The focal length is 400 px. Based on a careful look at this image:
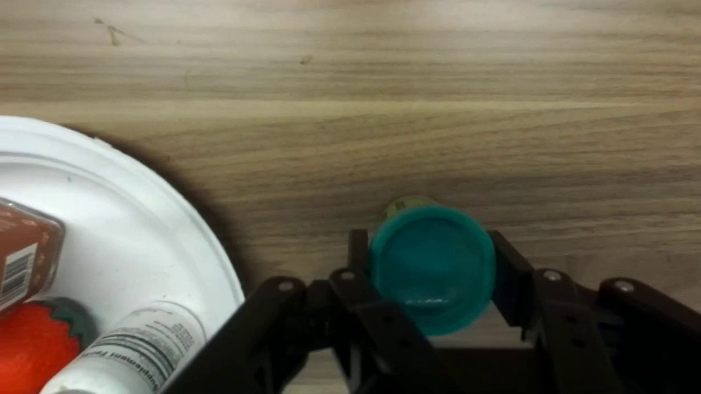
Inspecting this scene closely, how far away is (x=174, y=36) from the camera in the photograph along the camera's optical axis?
0.607 ft

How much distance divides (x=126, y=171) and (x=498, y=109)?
17.4 cm

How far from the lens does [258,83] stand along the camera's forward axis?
7.47 inches

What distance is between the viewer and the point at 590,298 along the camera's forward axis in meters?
0.121

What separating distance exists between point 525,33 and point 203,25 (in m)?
0.147

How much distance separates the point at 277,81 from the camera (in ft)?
0.621

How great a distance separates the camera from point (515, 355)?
3.67 inches

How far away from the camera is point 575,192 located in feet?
0.659

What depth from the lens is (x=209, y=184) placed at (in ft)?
0.663

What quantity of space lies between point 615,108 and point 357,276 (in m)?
0.155

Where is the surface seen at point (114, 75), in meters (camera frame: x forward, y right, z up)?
(0.190, -0.112, 0.059)

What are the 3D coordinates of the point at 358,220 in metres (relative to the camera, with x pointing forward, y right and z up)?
(0.206, 0.003, -0.011)

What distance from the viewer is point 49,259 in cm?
20.2

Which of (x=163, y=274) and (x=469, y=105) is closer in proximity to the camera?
(x=469, y=105)

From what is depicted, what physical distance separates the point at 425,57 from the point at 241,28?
85 mm

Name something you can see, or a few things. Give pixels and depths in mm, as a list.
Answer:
- orange plushie [39,345]: 186 mm
- teal lid [432,268]: 155 mm
- white plate [131,218]: 204 mm

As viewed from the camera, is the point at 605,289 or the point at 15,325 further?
the point at 15,325

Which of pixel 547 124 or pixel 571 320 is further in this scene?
pixel 547 124
